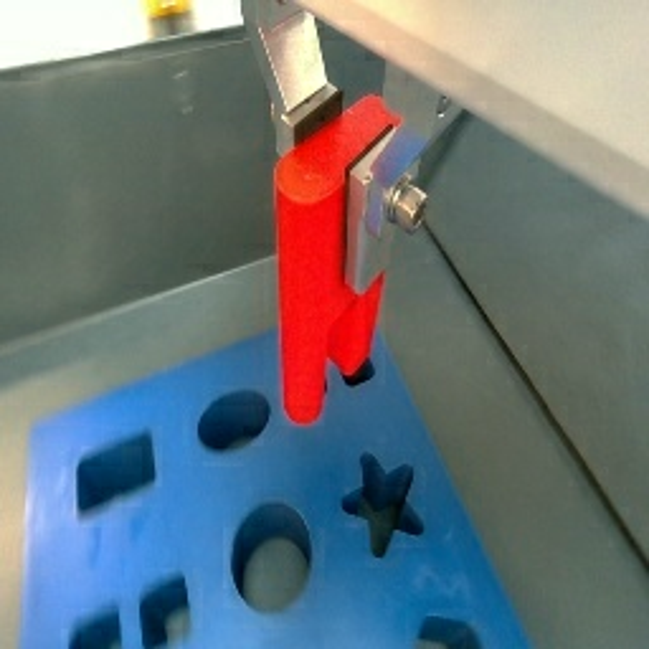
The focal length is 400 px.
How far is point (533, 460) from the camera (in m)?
0.293
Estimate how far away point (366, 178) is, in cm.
11.5
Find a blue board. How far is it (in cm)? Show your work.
Location: (150, 500)
Edges: (29, 490), (452, 490)
Size in pixels = 452 − 29 = 423 px
True size ≈ 24.2 cm
Distance = focal length × true size / size in pixels = 400 × 24.2 / 423 = 22.9 cm
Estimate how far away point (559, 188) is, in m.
0.323
